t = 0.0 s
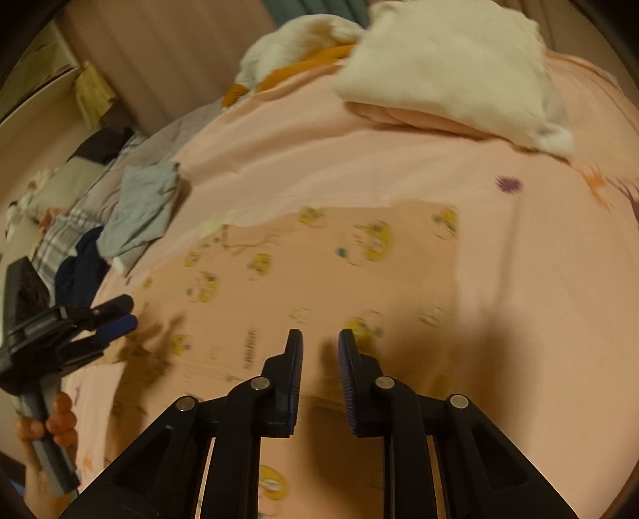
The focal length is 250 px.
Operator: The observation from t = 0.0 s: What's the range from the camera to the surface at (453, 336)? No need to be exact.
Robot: 5 in.
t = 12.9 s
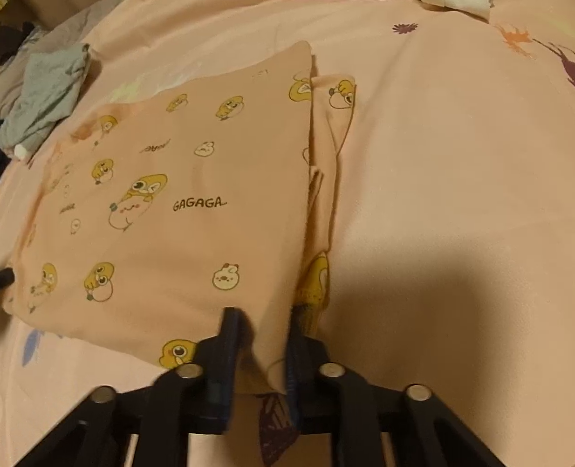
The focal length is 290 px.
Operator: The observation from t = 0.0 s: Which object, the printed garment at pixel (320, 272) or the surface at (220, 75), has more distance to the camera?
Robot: The surface at (220, 75).
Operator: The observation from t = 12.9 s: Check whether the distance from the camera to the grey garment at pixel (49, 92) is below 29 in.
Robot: Yes.
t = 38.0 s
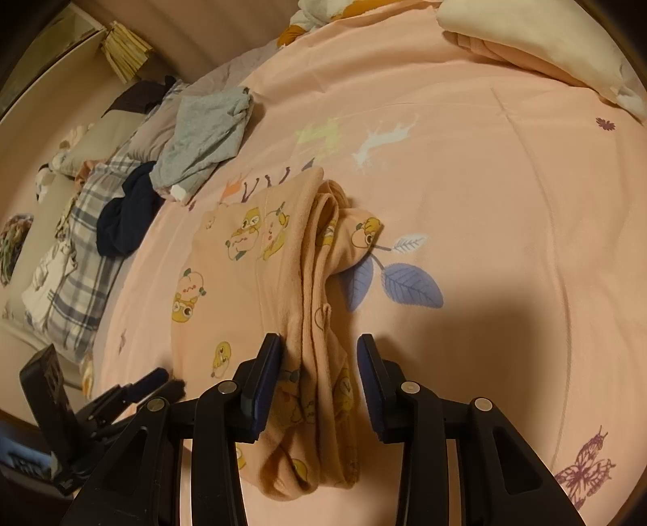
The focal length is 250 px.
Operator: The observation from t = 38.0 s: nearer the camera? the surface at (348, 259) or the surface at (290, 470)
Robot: The surface at (290, 470).
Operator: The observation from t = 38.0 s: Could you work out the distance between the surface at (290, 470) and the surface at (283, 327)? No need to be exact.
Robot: 3 in.
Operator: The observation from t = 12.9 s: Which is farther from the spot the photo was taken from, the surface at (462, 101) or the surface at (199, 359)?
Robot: The surface at (462, 101).
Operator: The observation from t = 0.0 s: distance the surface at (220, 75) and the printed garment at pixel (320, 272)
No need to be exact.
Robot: 49 in.
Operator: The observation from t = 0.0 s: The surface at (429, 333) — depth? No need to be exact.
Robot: 5 in.
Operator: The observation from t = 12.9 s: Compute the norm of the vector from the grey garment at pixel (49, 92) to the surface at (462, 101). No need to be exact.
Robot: 25 in.
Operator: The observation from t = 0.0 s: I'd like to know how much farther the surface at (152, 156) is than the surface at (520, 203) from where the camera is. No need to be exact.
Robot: 23 in.
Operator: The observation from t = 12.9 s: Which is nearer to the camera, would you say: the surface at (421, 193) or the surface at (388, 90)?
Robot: The surface at (421, 193).
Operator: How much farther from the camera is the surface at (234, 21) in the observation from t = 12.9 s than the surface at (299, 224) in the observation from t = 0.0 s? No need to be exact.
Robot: 3 in.
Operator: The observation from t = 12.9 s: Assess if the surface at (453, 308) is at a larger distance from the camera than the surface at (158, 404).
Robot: Yes.
